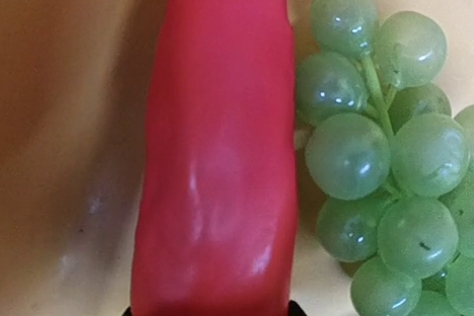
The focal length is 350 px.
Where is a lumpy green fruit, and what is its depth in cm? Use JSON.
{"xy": [347, 149], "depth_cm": 6.5}
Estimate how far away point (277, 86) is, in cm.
6.6
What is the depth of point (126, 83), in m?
0.10
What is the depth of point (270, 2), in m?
0.07
